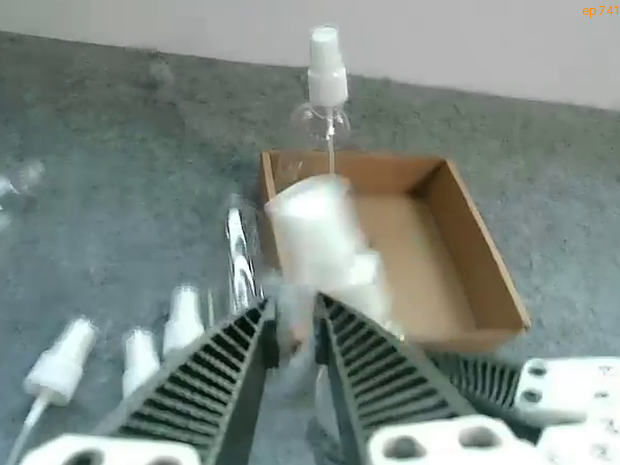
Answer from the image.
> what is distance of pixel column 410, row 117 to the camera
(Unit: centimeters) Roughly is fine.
45
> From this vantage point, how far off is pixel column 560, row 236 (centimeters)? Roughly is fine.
40
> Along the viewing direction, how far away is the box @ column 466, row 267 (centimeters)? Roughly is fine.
35
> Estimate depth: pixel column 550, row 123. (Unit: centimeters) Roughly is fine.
50
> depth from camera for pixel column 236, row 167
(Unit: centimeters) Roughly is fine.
36
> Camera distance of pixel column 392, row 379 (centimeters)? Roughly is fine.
9
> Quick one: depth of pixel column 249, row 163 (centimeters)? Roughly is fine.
37
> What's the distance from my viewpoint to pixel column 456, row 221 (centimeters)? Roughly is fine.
36
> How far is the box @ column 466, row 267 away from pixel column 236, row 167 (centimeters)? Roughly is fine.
19
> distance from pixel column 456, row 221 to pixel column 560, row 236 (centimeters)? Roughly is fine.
10
